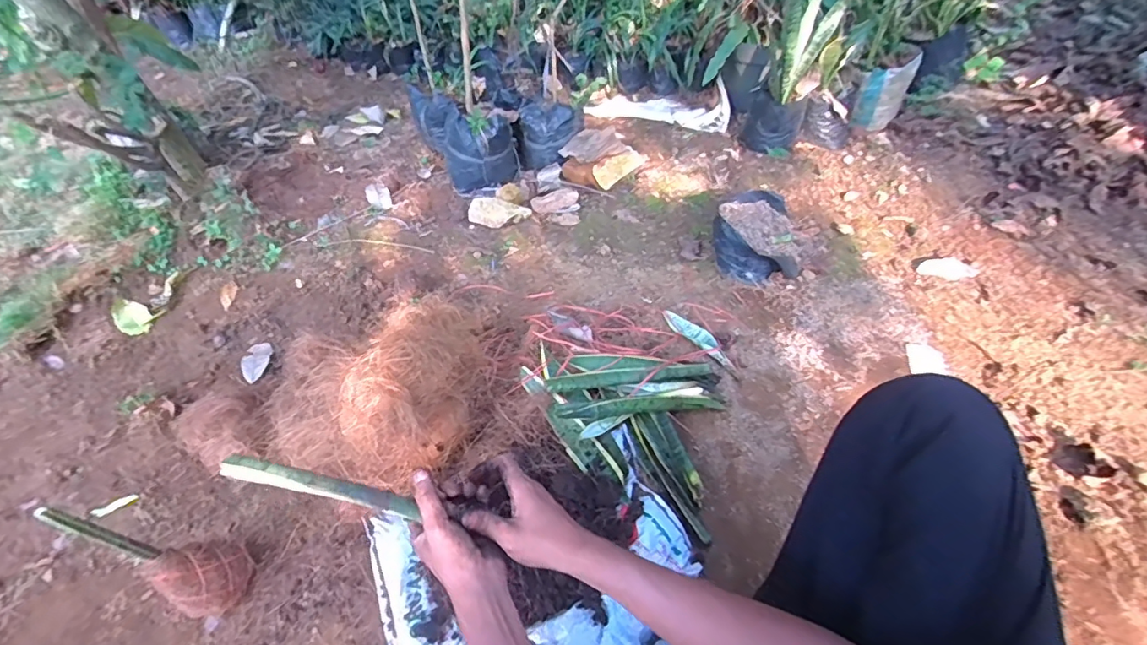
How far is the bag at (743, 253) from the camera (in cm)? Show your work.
Opposite edges: (756, 189), (756, 284)
Actual size ≈ 20.3 cm
Apparent size = 284 - 189 = 95 px
Focal length ≈ 520 px
Distance = focal length × actual size / apparent size = 520 × 20.3 / 95 = 111.1 cm
